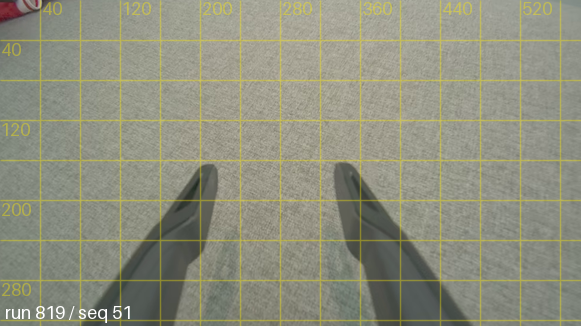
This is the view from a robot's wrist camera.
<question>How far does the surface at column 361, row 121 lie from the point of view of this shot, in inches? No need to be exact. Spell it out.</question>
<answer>seven inches</answer>
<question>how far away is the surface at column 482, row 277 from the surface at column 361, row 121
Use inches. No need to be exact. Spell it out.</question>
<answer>four inches</answer>
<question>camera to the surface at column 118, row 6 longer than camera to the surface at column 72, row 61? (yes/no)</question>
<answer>yes</answer>
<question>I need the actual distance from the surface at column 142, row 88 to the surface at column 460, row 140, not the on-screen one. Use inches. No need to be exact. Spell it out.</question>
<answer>eight inches</answer>
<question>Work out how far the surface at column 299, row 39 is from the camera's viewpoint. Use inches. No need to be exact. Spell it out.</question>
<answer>nine inches</answer>
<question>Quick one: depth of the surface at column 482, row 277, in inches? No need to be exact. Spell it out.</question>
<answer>five inches</answer>
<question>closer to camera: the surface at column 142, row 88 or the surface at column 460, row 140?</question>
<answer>the surface at column 460, row 140</answer>
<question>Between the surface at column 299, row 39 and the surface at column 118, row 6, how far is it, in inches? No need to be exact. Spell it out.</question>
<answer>eight inches</answer>
